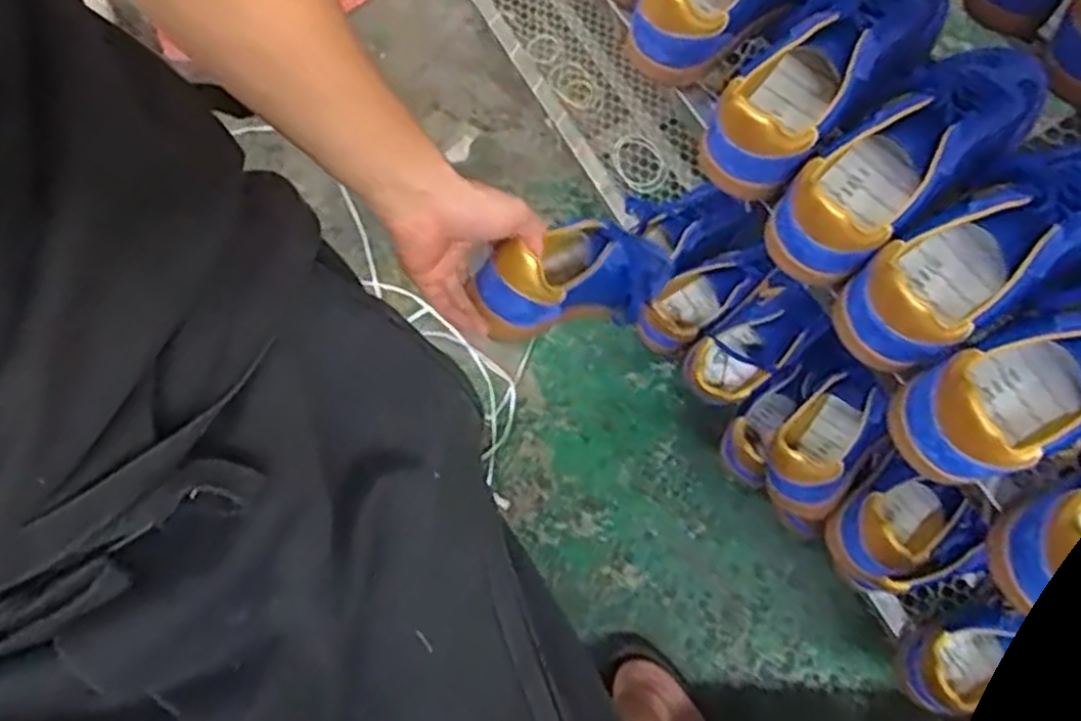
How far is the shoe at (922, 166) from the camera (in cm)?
56.1
